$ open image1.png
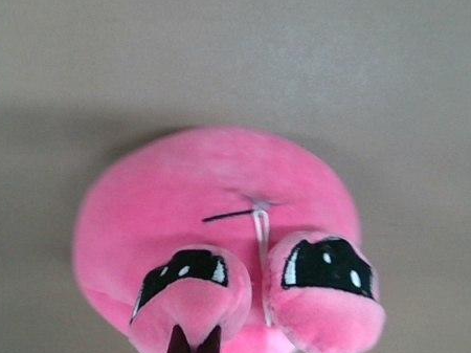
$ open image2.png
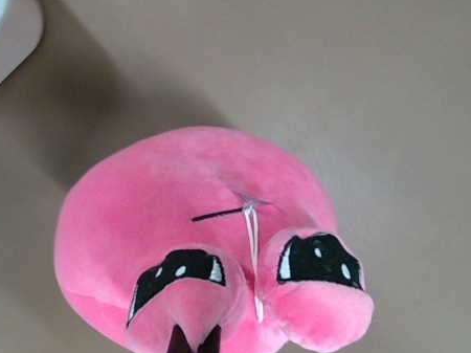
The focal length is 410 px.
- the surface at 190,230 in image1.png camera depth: 24.3 cm
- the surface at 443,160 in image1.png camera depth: 33.7 cm
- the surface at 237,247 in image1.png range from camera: 23.1 cm
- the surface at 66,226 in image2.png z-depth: 26.2 cm
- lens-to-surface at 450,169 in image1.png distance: 33.9 cm
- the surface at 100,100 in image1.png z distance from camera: 30.8 cm
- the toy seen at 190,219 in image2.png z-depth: 23.7 cm
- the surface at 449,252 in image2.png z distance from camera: 49.4 cm
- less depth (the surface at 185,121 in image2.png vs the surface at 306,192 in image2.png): The surface at 306,192 in image2.png
